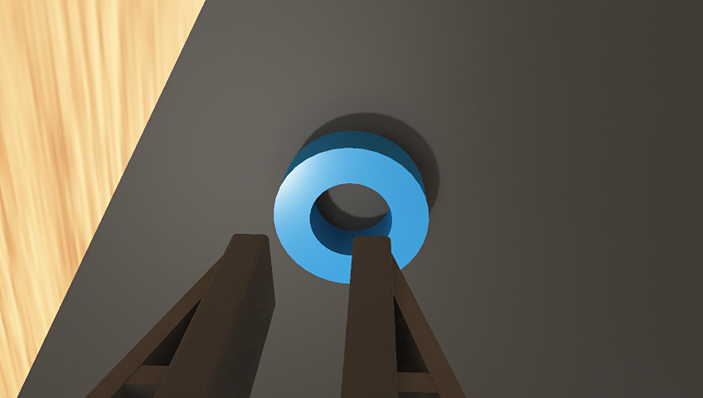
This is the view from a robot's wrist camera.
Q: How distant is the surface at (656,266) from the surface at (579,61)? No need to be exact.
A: 10 cm
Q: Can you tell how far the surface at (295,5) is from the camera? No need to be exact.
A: 18 cm
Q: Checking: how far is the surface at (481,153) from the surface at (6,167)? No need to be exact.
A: 20 cm
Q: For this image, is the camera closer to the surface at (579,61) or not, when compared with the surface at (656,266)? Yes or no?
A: yes
